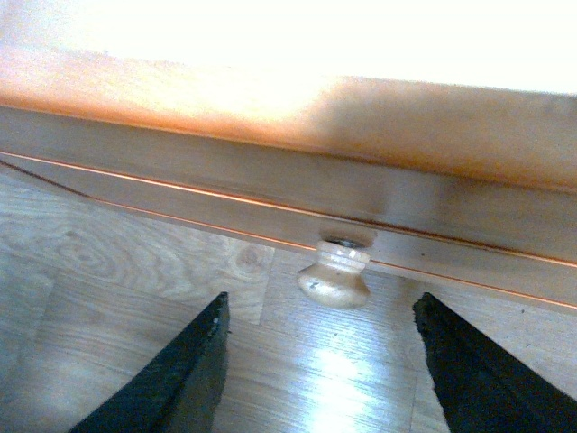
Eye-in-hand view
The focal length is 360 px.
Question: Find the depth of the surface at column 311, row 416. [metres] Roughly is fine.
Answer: Roughly 0.40 m.

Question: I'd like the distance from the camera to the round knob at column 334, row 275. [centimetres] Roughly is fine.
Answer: I'd estimate 11 cm.

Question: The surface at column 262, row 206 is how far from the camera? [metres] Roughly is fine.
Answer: Approximately 0.11 m.

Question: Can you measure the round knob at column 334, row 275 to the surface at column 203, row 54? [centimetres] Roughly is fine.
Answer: That's roughly 8 cm.

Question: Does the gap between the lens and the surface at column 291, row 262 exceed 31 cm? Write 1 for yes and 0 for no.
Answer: 1

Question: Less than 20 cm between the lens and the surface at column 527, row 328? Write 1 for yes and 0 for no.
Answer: 0

